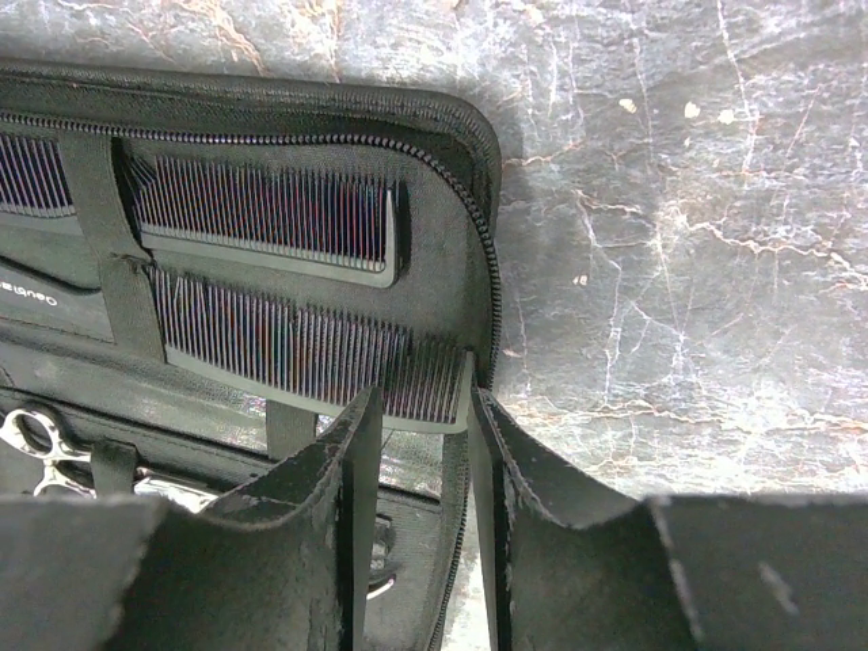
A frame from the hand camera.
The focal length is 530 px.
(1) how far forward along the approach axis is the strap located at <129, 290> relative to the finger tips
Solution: about 3.6 centimeters
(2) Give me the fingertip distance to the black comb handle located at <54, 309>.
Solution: about 13.5 centimeters
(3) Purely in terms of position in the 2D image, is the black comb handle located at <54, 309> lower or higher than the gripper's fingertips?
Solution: higher
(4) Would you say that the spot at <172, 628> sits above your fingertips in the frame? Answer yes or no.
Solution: no
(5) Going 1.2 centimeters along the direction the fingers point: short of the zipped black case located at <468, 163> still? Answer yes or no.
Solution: yes
